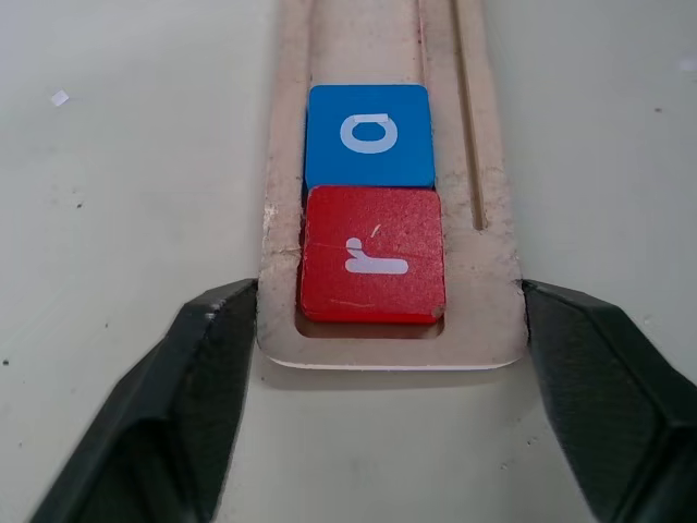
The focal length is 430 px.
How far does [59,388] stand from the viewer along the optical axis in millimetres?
97

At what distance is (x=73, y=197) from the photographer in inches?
4.58

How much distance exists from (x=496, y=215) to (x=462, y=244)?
0.012m

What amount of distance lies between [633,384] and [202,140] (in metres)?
0.112

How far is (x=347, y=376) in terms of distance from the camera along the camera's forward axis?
3.76 inches

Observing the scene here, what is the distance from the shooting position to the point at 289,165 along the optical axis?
0.108m

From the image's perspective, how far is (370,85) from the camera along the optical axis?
111 mm

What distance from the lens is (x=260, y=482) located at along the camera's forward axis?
0.279ft

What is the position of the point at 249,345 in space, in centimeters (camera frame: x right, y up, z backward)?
(-2.1, -1.8, -9.3)

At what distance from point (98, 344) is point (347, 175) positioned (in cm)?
7.1

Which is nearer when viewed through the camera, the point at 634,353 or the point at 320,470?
the point at 634,353

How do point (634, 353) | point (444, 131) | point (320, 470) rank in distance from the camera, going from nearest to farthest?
point (634, 353) < point (320, 470) < point (444, 131)

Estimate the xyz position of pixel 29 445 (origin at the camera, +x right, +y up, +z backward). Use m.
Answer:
(-0.070, -0.040, -0.093)

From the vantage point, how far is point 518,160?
107mm

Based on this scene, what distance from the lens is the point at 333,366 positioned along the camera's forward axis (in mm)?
91

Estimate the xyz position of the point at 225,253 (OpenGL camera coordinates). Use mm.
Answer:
(-30, 2, -106)

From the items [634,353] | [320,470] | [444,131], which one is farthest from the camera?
[444,131]

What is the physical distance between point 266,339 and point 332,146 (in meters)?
0.049

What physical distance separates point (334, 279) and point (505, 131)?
6.0 cm

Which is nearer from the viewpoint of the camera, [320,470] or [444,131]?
[320,470]

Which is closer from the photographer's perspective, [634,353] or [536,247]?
[634,353]

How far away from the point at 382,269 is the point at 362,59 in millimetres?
68

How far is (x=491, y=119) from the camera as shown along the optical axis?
0.364 feet
